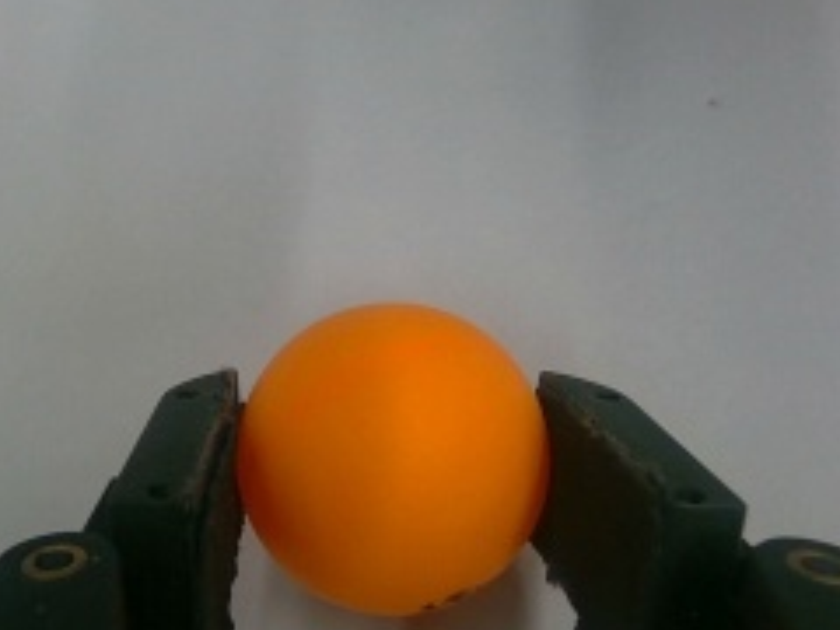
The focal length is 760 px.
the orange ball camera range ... 7.3 cm
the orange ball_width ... 3.3 cm
